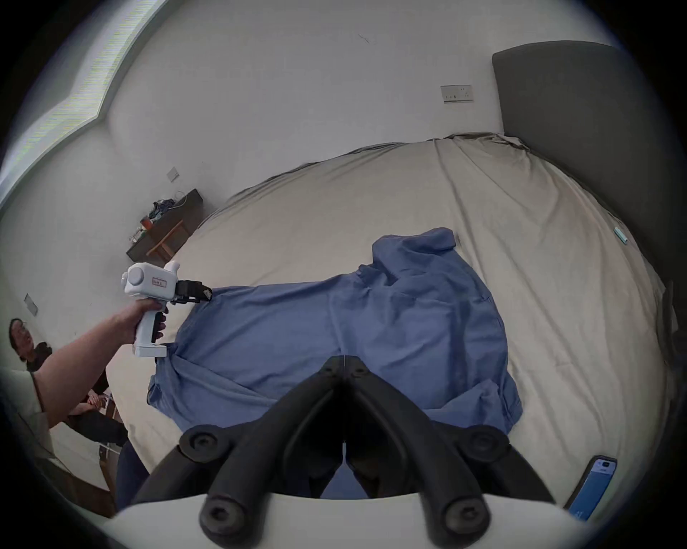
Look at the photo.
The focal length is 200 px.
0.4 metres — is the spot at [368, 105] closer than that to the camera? no
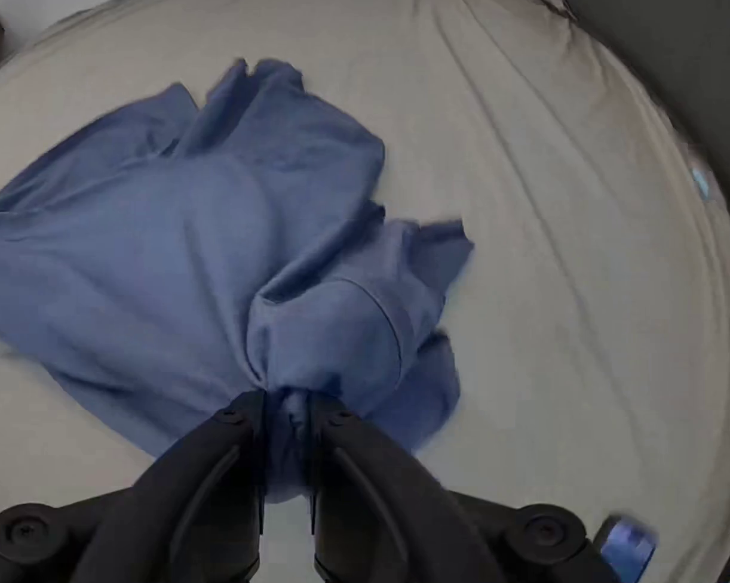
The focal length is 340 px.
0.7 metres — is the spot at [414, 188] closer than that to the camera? yes
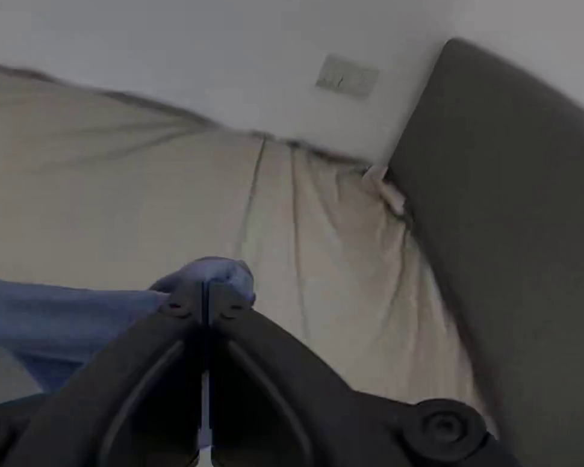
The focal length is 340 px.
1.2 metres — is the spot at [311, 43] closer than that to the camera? yes
